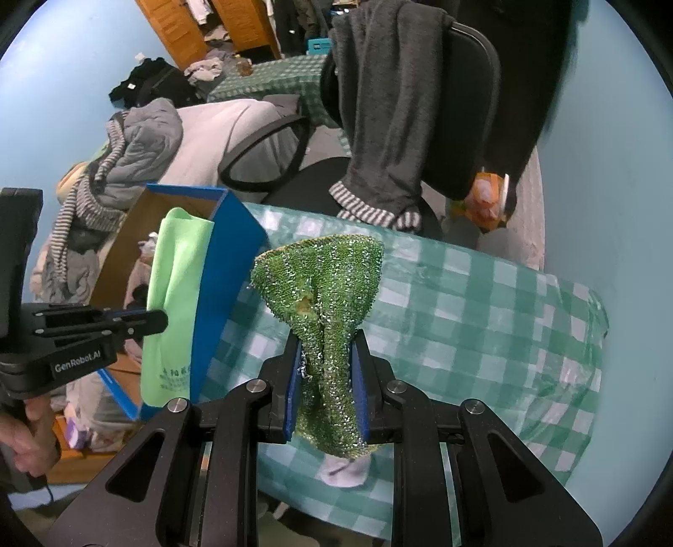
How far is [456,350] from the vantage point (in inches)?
10.35

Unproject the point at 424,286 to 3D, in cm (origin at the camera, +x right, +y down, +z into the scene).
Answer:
(12.1, 1.8, 30.0)

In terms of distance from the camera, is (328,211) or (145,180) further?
(145,180)

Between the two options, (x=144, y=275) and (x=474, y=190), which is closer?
(x=144, y=275)

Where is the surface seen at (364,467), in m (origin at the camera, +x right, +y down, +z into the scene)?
(0.039, 0.199, 0.208)

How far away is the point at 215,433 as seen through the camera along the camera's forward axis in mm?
54

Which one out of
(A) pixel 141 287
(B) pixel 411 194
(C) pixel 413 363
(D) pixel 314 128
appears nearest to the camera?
(C) pixel 413 363

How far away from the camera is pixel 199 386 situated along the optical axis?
30.8cm

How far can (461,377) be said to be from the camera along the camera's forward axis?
25.0cm

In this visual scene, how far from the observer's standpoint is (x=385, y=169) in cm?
57.1

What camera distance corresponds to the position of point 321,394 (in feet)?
0.322

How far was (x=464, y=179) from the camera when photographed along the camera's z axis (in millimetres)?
399

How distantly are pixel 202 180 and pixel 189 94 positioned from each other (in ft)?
4.278

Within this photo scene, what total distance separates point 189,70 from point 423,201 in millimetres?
2250

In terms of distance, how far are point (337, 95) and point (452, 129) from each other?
0.313 m

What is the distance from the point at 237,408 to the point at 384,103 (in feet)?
1.872

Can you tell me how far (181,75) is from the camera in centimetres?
134.4

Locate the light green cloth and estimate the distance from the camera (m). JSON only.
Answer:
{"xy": [174, 374], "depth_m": 0.181}
